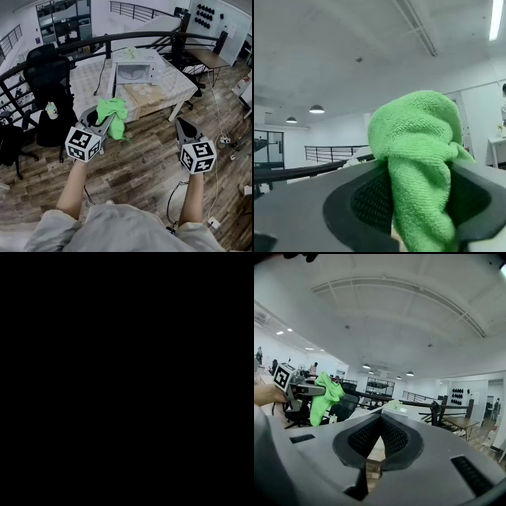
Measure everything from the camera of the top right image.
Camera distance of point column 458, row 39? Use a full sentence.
From where the picture was taken, point column 458, row 39 is about 2.54 m away.

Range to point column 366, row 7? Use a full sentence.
From the lens, point column 366, row 7 is about 1.95 m away.

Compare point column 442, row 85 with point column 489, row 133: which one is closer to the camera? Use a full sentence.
Weighing point column 442, row 85 against point column 489, row 133 for camera distance, the nearer is point column 489, row 133.

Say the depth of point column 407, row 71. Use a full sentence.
The photo places point column 407, row 71 at a depth of 3.82 m.

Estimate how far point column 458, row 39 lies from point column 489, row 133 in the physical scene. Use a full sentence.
The distance from point column 489, row 133 to point column 458, row 39 is 2.74 m.

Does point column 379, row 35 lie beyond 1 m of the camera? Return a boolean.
true

